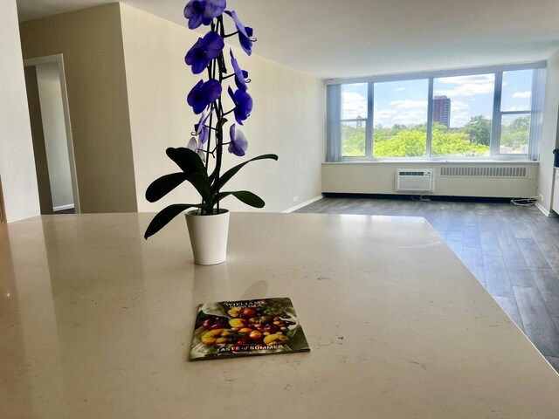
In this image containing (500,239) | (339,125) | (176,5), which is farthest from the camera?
(339,125)

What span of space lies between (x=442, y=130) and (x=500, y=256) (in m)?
4.19

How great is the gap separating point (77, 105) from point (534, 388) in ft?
13.8

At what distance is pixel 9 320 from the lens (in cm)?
71

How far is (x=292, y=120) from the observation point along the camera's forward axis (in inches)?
266

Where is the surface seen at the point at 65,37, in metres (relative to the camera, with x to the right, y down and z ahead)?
(-1.99, -1.60, 3.76)

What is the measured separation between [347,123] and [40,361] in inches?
320

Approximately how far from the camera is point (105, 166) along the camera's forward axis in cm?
380

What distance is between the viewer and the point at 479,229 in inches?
206

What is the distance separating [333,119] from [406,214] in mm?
2883

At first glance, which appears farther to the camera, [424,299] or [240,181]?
[240,181]

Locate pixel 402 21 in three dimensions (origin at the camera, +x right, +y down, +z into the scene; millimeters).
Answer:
(1264, -1939, 4148)

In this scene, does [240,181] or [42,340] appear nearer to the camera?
[42,340]

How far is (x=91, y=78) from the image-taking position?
12.3 ft

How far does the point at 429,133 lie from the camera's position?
7.71 metres

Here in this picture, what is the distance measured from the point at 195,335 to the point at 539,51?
23.1ft

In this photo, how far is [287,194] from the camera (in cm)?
676

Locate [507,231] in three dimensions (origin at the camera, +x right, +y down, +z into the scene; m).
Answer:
(2.85, 0.28, 5.05)

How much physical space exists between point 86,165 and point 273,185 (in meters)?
2.93

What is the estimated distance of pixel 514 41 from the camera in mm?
5227

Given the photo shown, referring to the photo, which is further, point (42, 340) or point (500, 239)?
point (500, 239)

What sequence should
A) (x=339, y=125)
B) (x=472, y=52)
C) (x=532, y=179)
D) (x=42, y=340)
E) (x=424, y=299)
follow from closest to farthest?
(x=42, y=340) → (x=424, y=299) → (x=472, y=52) → (x=532, y=179) → (x=339, y=125)

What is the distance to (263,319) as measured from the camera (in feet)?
2.24
